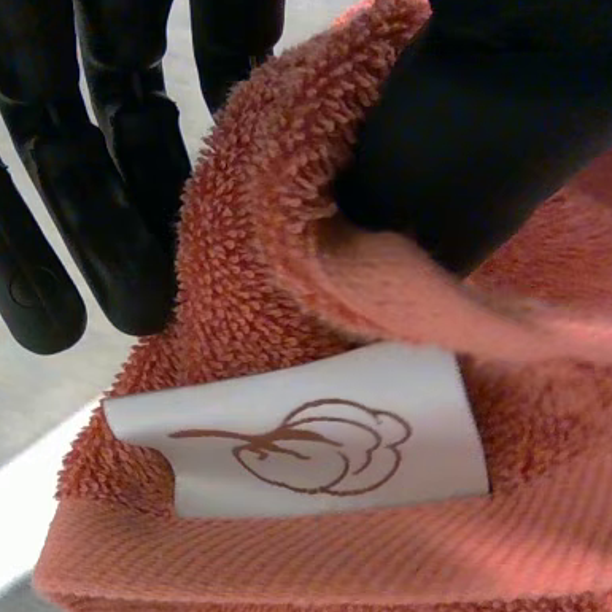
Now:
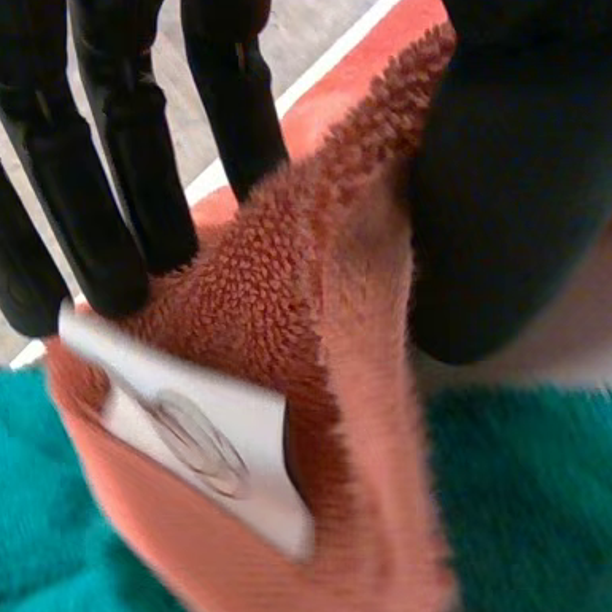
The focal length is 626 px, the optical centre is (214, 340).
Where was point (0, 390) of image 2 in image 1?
out of view
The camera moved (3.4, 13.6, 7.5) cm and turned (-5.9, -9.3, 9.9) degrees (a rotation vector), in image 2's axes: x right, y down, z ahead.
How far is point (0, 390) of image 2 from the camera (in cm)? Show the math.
Match in image 1: out of view, so can't triangulate
Estimated depth ≈ 25.7 cm
